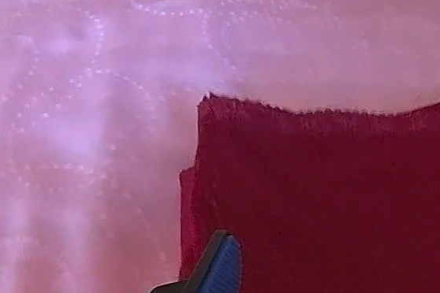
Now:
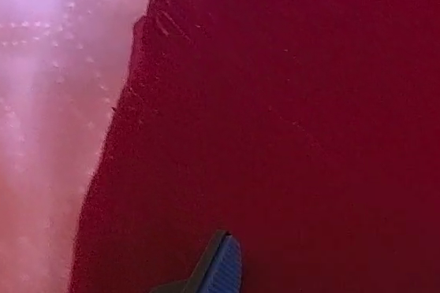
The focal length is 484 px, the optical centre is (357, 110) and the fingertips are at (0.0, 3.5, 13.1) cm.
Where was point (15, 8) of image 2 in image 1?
[56, 147]
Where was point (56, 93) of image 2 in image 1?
[110, 250]
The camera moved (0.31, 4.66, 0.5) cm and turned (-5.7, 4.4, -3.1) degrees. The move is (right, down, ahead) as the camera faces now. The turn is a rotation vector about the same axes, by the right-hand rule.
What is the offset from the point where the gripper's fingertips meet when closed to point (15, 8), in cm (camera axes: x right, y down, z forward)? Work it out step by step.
Match in image 1: (56, 147)
Lens distortion: too large to triangulate
Depth by eye: about 21.6 cm
Right of the camera: about -19.1 cm
Down from the camera: about -5.7 cm
From the fingertips = (right, down, depth) - fingertips = (-19.1, -5.7, 21.6) - (0.0, 3.5, 13.1) = (-19.1, -9.2, 8.5) cm
Between the fingers? no
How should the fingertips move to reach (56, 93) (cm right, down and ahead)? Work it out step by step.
Match in image 1: (110, 250)
Lens distortion: too large to triangulate
Depth by eye: about 18.5 cm
Right of the camera: about -13.4 cm
Down from the camera: about -0.8 cm
From the fingertips = (right, down, depth) - fingertips = (-13.4, -0.8, 18.5) - (0.0, 3.5, 13.1) = (-13.4, -4.3, 5.4) cm
Between the fingers? no
